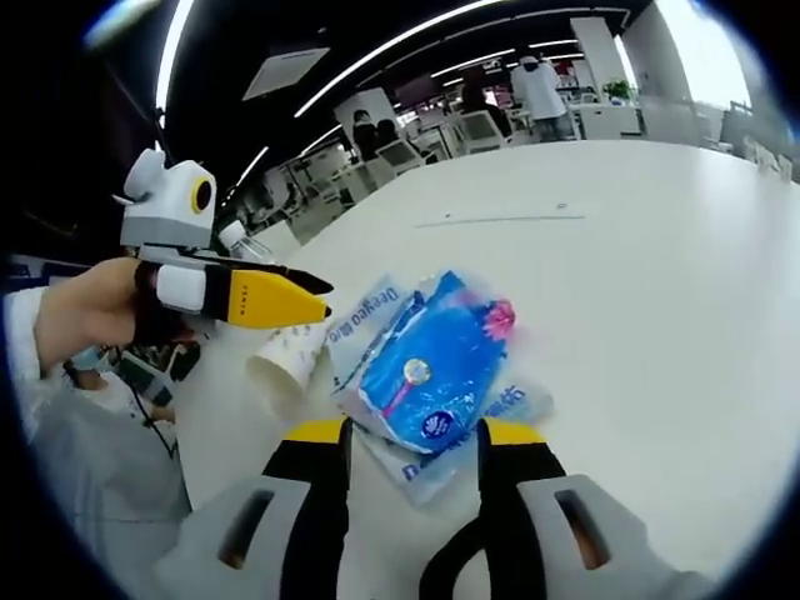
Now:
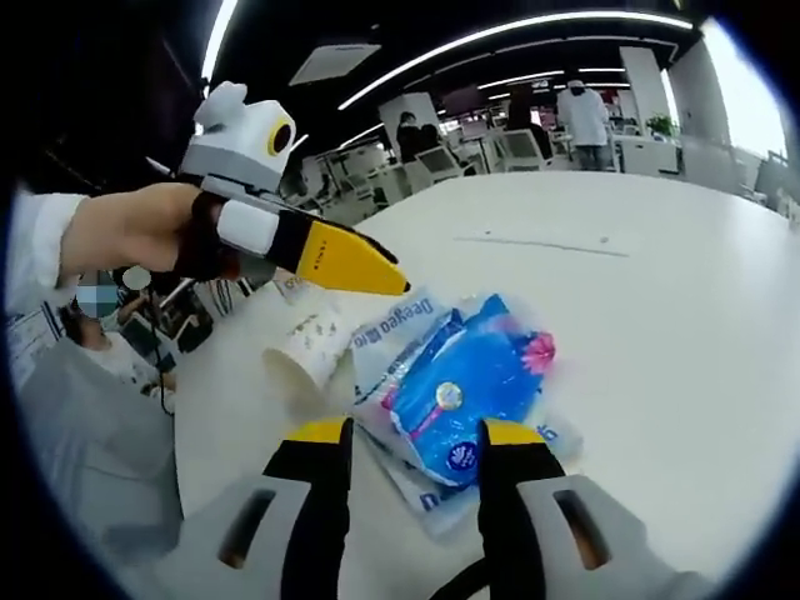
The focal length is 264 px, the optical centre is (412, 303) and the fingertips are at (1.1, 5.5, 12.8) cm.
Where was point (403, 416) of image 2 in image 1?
[372, 393]
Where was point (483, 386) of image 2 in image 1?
[449, 359]
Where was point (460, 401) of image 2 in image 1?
[428, 375]
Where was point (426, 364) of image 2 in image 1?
[391, 345]
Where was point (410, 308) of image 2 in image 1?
[377, 297]
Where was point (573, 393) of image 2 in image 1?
[537, 355]
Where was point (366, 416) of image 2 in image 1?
[345, 402]
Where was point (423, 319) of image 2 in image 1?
[389, 306]
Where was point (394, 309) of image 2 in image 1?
[362, 301]
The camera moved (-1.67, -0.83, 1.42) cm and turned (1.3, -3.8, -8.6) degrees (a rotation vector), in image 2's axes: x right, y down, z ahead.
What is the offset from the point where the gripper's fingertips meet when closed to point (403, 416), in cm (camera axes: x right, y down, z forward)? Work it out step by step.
Match in image 1: (372, 393)
Lens distortion: too large to triangulate
Estimated depth: about 13.6 cm
Right of the camera: about -0.5 cm
Down from the camera: about 6.2 cm
Offset = (right, down, depth) - fingertips = (-0.5, 6.2, 13.6) - (1.1, 5.5, 12.8) = (-1.6, 0.7, 0.8) cm
Is that point where the fingertips would close? maybe
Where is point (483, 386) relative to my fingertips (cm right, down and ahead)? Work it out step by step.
Match in image 1: (449, 359)
Lens distortion: too large to triangulate
Estimated depth: about 17.2 cm
Right of the camera: about 4.9 cm
Down from the camera: about 5.7 cm
Offset = (right, down, depth) - fingertips = (4.9, 5.7, 17.2) - (1.1, 5.5, 12.8) = (3.8, 0.2, 4.4) cm
Is that point where the fingertips would close? no
